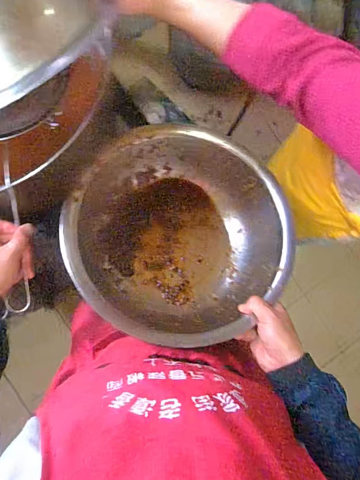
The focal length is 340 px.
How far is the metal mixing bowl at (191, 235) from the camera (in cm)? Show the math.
Edge pixels: (58, 235), (294, 235)
Actual span ≈ 37.5 cm
Span in the image = 294 - 58 = 236 px
Distance = focal length · actual span / span in the image = 340 · 37.5 / 236 = 54.0 cm
